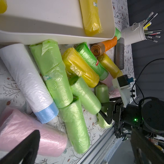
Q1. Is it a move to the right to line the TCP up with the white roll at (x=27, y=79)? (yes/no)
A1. No.

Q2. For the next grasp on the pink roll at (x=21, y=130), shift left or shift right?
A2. Left, no doubt.

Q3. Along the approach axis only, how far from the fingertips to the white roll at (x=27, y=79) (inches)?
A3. It's 3.3 inches.

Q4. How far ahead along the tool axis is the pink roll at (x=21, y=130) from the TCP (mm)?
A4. That'd be 40 millimeters.

